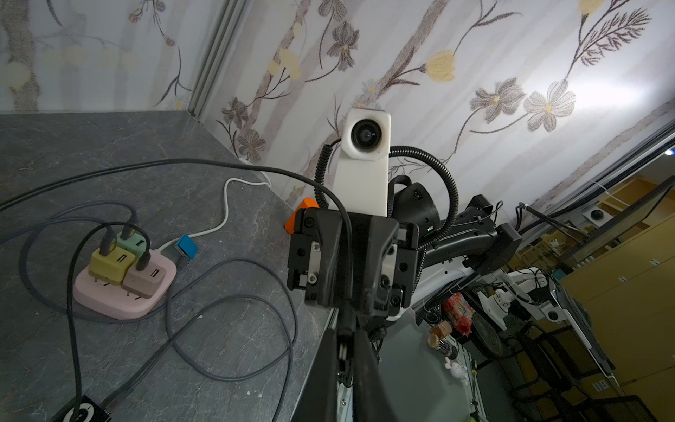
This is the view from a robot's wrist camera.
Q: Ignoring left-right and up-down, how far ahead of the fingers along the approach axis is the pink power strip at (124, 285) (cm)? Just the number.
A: 19.1
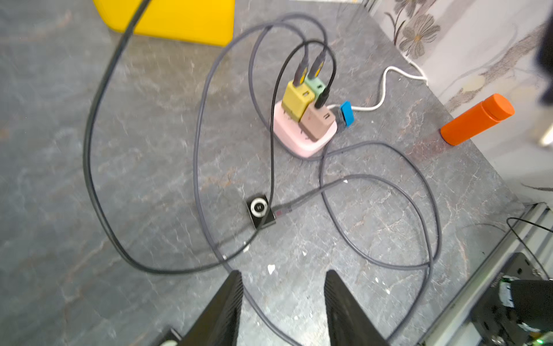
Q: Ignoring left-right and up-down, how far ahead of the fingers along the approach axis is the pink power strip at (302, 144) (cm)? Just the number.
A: 22.0
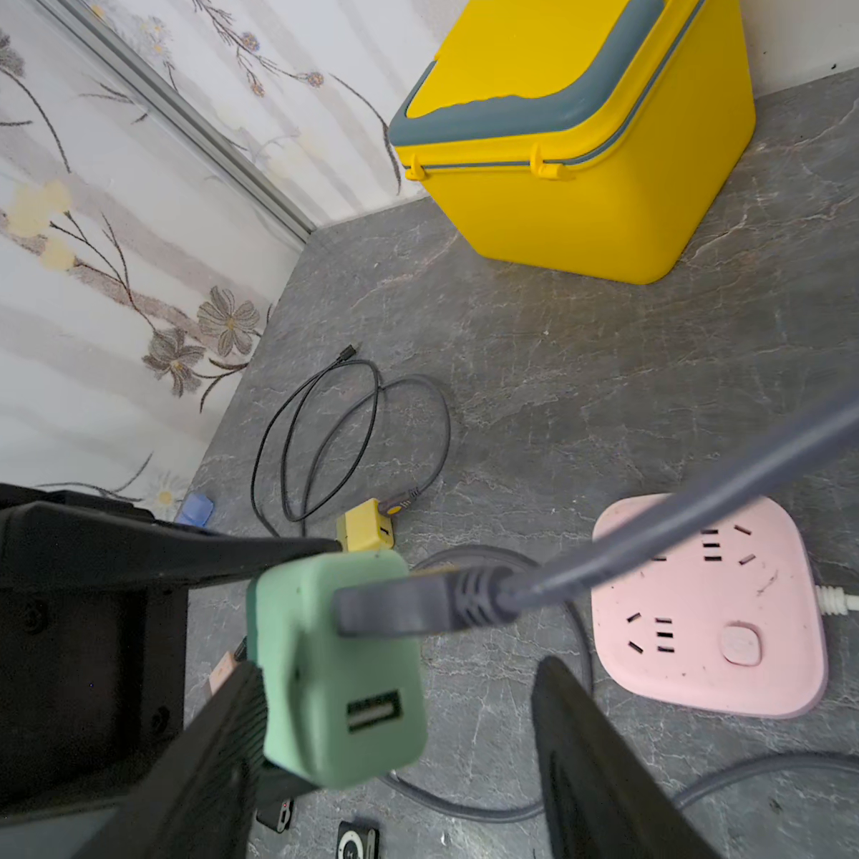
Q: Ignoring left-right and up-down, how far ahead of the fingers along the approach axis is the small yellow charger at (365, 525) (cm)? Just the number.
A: 27.0
